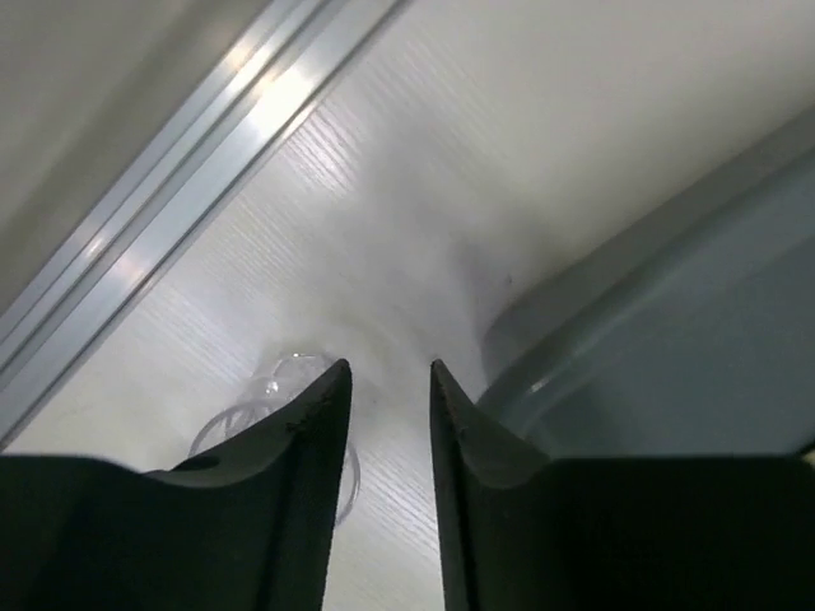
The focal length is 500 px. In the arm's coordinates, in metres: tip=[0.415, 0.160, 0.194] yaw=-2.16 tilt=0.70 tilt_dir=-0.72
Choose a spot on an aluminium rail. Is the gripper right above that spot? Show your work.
Aluminium rail: pixel (191, 191)
Going straight down, the gripper lands at: (369, 285)
Gap right in the image ≈ -0.105 m
Gap up in the image ≈ 0.056 m
Image right, in the arm's axes = (cos(yaw), sin(yaw)) = (cos(-2.16), sin(-2.16)) = (-0.556, -0.831)
Image up, in the arm's axes = (-sin(yaw), cos(yaw)) = (0.831, -0.556)
Move = gap right × image right + gap up × image up = -0.105 × (-0.556, -0.831) + 0.056 × (0.831, -0.556) = (0.105, 0.056) m
Goal = tip + move = (0.415, 0.160) + (0.105, 0.056) = (0.520, 0.216) m
Distance to move = √(0.105² + 0.056²) = 0.119 m
Lined up (within 0.02 m)? 0.119 ≥ 0.02, so no
